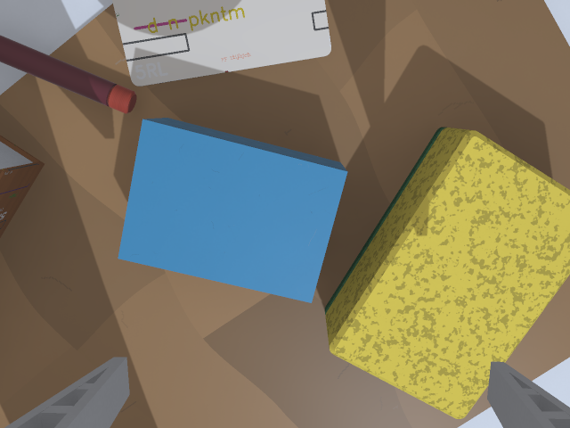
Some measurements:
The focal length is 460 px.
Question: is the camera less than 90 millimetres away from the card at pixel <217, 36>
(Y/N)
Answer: N

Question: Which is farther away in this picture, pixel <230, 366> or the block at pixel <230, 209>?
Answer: pixel <230, 366>

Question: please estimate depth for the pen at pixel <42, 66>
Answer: 192 millimetres

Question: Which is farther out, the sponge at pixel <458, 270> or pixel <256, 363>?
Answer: pixel <256, 363>

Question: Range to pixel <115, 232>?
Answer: 217 millimetres

